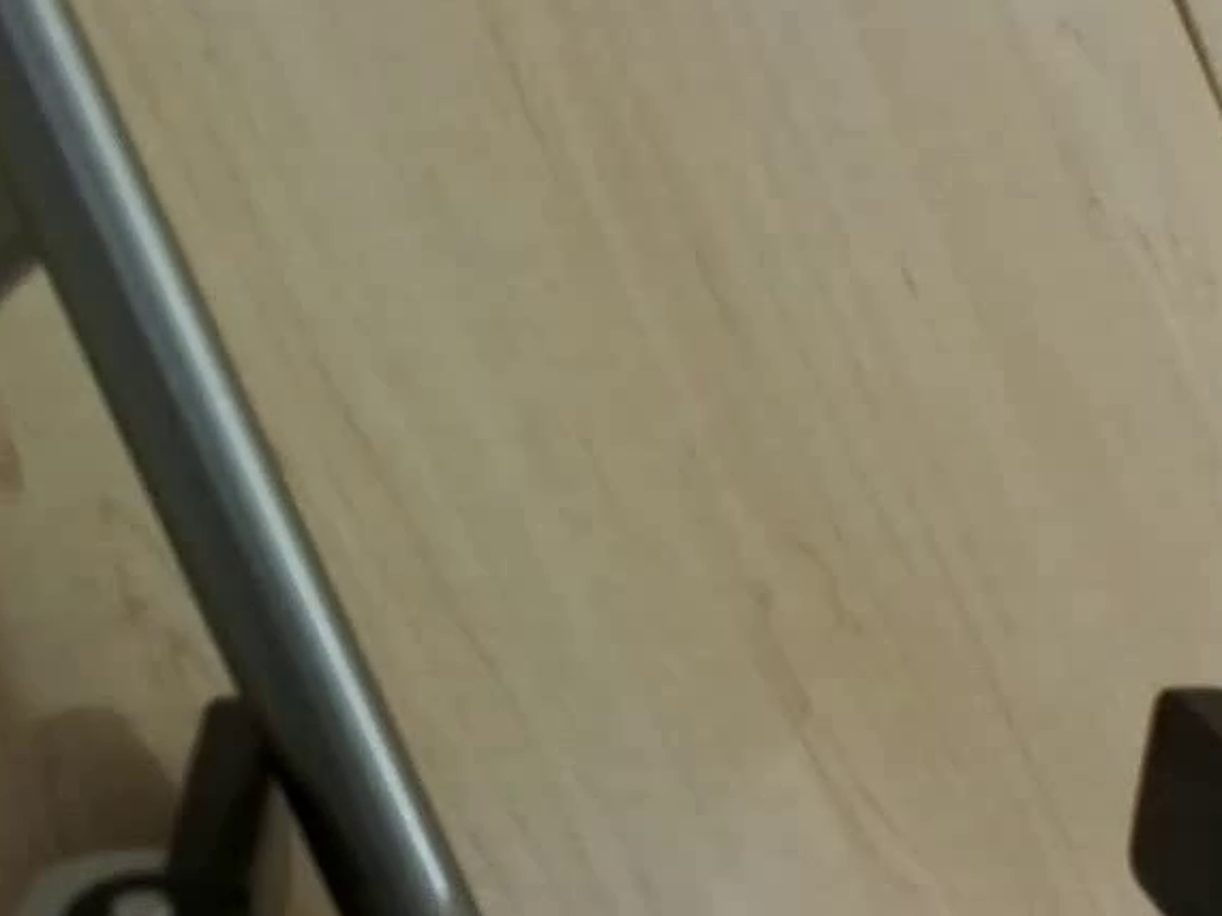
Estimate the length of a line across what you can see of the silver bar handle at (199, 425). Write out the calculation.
True size ≈ 1.0 cm
Edge pixels: (132, 456), (245, 405)
Size in pixels = √((245 - 132)² + (456 - 405)²) = 124 px
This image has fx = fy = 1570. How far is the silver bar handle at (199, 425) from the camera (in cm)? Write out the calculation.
Depth = focal length · true size / size in pixels = 1570 · 1.0 / 124 = 12.7 cm
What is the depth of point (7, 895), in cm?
13.6
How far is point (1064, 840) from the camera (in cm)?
24.7
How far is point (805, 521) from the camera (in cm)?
22.3
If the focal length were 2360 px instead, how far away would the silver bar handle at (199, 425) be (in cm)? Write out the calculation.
Depth = focal length · true size / size in pixels = 2360 · 1.0 / 124 = 19.0 cm
